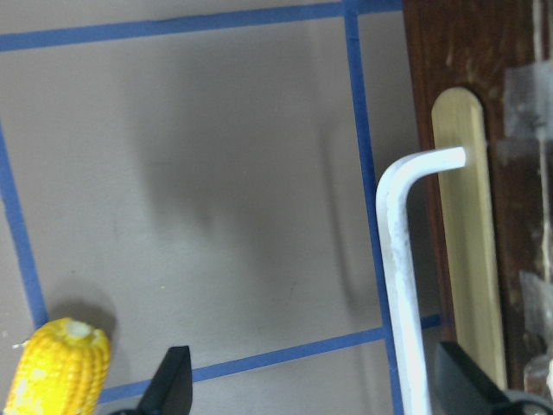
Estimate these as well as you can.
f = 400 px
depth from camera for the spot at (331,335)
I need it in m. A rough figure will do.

The spot at (331,335) appears at a camera distance of 0.31 metres.

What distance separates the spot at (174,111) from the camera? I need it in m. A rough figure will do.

In this image, the depth of the spot at (174,111) is roughly 0.27 metres.

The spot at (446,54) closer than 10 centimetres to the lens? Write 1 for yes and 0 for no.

0

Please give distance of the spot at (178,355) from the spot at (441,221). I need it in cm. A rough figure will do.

In the real scene, the spot at (178,355) and the spot at (441,221) are separated by 13 centimetres, point to point.

